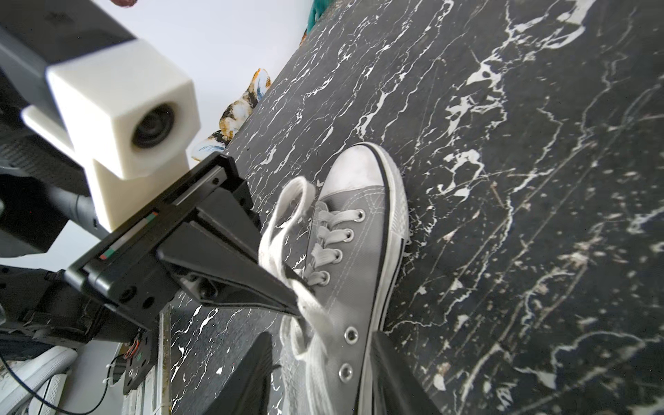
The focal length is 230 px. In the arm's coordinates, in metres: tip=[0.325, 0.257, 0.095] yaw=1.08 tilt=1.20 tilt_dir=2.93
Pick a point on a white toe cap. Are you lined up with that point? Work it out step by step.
White toe cap: at (353, 173)
Where the gripper would land if it went straight down: (405, 364)
Gap right in the image ≈ -0.001 m
Gap up in the image ≈ 0.122 m
Image right, in the arm's axes = (cos(yaw), sin(yaw)) = (cos(1.08), sin(1.08)) = (0.471, 0.882)
Image up, in the arm's axes = (-sin(yaw), cos(yaw)) = (-0.882, 0.471)
Move = gap right × image right + gap up × image up = -0.001 × (0.471, 0.882) + 0.122 × (-0.882, 0.471) = (-0.108, 0.057) m
Target = tip + move = (0.325, 0.257) + (-0.108, 0.057) = (0.217, 0.314) m
Length of the move = √((-0.108)² + 0.057²) = 0.122 m
Lined up (within 0.02 m)? 0.122 ≥ 0.02, so no
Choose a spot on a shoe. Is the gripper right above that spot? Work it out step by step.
Shoe: at (358, 235)
Where the gripper would land if it went straight down: (405, 364)
Gap right in the image ≈ -0.002 m
Gap up in the image ≈ 0.068 m
Image right, in the arm's axes = (cos(yaw), sin(yaw)) = (cos(1.08), sin(1.08)) = (0.471, 0.882)
Image up, in the arm's axes = (-sin(yaw), cos(yaw)) = (-0.882, 0.471)
Move = gap right × image right + gap up × image up = -0.002 × (0.471, 0.882) + 0.068 × (-0.882, 0.471) = (-0.061, 0.030) m
Target = tip + move = (0.325, 0.257) + (-0.061, 0.030) = (0.264, 0.287) m
Length of the move = √((-0.061)² + 0.030²) = 0.068 m
Lined up (within 0.02 m)? 0.068 ≥ 0.02, so no
